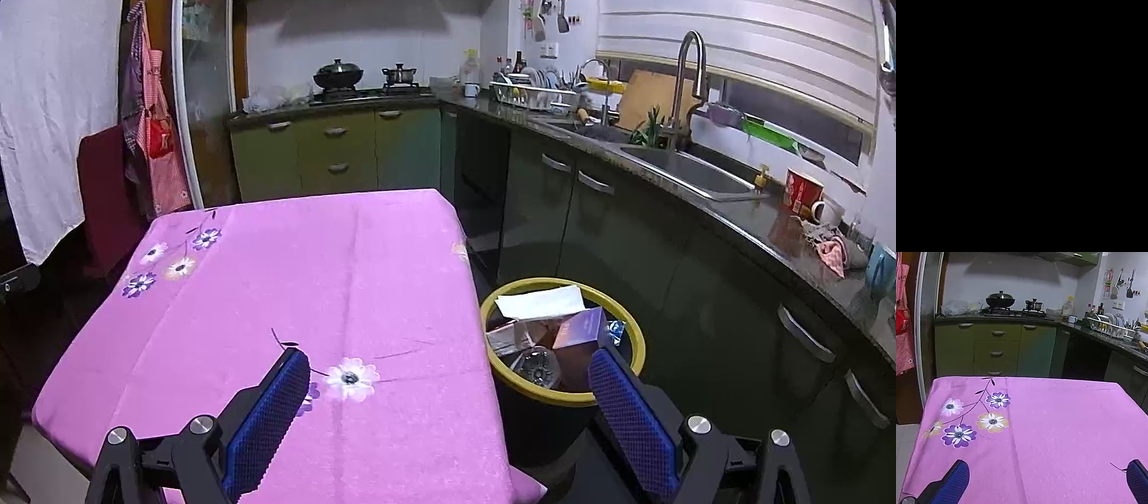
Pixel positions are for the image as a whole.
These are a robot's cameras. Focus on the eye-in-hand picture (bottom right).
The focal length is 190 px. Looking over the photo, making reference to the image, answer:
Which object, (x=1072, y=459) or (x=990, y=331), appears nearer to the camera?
(x=1072, y=459)

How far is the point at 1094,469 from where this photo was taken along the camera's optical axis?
0.994 ft

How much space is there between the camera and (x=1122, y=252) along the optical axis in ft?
5.313

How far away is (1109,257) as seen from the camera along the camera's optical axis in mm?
1823

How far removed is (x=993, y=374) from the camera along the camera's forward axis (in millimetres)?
2051

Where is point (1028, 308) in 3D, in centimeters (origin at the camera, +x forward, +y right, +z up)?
(211.8, 5.7, 80.6)

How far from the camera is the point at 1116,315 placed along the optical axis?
5.971 feet

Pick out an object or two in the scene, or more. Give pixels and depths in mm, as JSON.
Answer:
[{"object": "desk", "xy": [1064, 454], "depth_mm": 341}]

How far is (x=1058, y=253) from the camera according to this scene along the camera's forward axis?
1.761 m

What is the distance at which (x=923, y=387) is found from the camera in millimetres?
1297

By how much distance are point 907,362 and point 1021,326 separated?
114.5cm

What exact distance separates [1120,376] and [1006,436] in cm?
105.9

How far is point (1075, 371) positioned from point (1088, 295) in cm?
112.5

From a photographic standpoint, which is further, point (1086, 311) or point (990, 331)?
point (1086, 311)

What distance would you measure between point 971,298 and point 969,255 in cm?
57.0

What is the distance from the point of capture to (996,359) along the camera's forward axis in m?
1.992

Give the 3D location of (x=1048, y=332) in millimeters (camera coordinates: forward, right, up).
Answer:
(2008, 272, 492)

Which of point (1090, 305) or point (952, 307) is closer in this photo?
point (952, 307)
